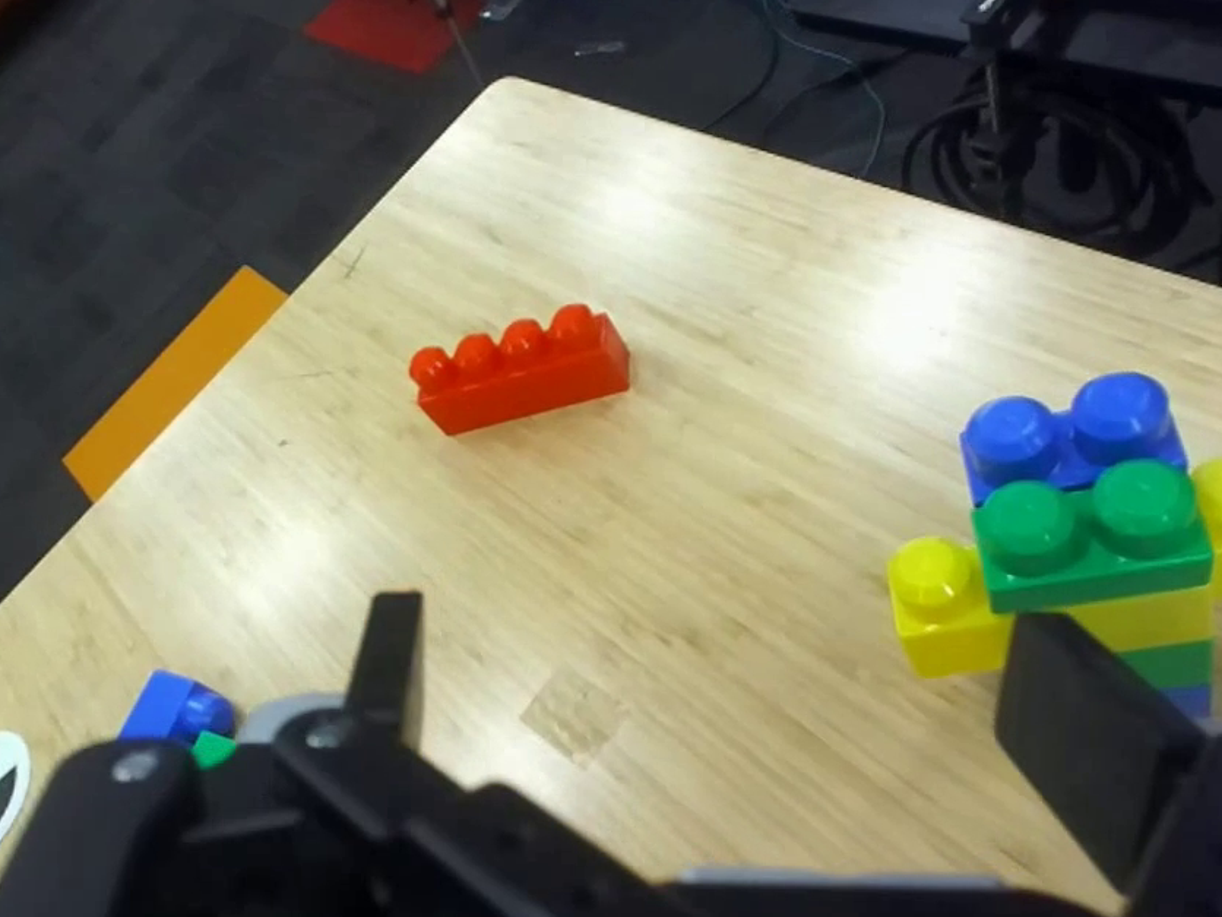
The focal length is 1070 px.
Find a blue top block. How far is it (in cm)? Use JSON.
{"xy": [1025, 442], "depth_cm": 34.3}
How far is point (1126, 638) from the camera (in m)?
0.353
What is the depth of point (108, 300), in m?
2.854
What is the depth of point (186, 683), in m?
0.654
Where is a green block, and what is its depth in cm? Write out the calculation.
Pixel: (1108, 541)
Endpoints: (1085, 490), (1102, 598)
Size in the image = √((1102 - 1085)² + (598 - 490)²) = 109 px
Real size ≈ 3.4 cm
Distance from the camera = focal length · real size / size in the image = 1070 · 3.4 / 109 = 33.4 cm
